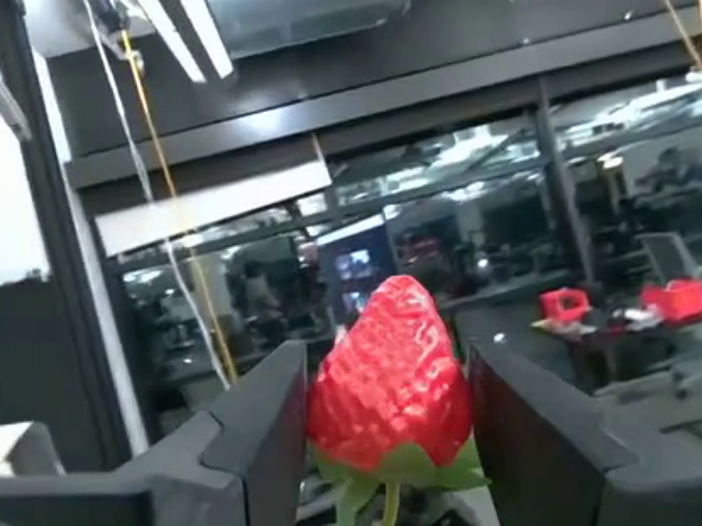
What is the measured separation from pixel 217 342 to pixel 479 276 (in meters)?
1.94

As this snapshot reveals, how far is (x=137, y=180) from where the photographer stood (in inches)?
153.39

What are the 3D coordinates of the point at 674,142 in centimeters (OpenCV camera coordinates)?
(225.0, -83.6, 384.4)

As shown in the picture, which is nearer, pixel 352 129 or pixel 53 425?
pixel 53 425

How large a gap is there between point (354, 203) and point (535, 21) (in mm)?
1753

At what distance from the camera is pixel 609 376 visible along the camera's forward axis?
145.98 inches

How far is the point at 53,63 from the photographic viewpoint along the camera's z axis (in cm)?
384.1

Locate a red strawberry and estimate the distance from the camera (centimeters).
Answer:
(391,379), 9.5 centimeters

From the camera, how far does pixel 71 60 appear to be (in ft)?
12.59

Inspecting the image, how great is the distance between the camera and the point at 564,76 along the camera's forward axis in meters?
3.83

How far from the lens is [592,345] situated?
8.541ft

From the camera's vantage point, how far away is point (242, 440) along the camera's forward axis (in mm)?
66

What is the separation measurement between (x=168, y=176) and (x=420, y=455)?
404.4 centimetres

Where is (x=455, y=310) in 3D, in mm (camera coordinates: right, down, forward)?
(745, 338, 3914)

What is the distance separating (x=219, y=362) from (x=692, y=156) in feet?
11.94

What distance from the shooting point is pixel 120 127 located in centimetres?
383.5

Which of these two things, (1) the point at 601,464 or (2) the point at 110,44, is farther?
(2) the point at 110,44

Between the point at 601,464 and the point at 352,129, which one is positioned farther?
the point at 352,129
